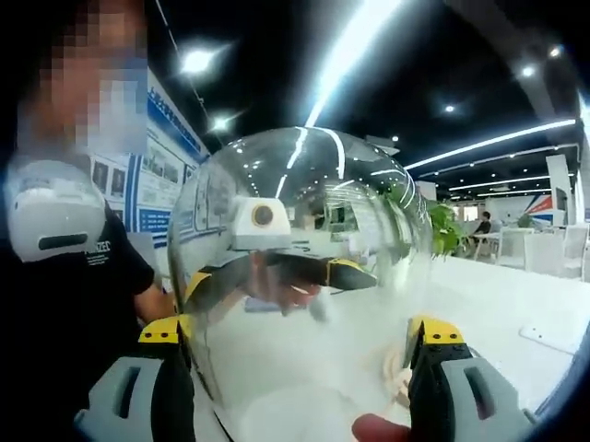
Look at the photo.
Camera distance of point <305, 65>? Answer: Depth: 1751 mm.
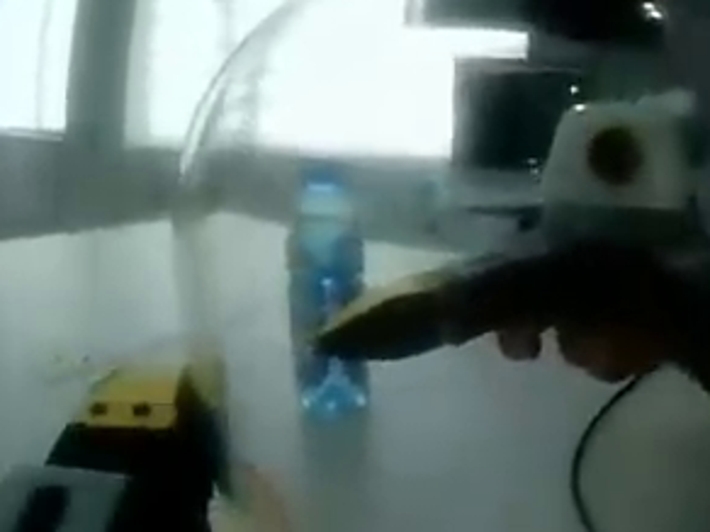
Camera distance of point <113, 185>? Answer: Depth: 2161 mm.
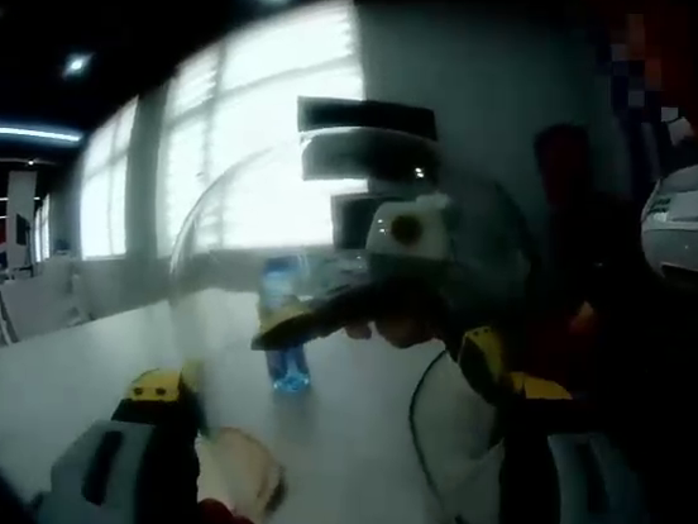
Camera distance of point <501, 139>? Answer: Depth: 1077 mm.
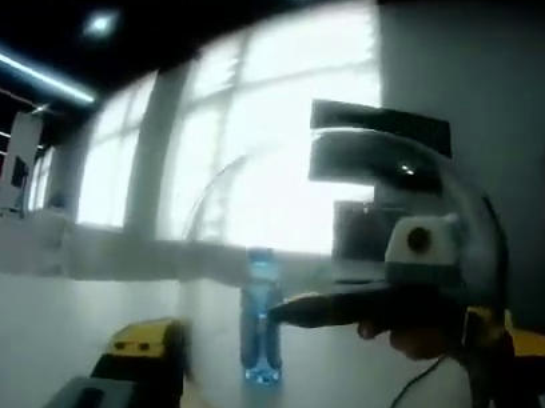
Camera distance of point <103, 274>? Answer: Depth: 2872 mm.
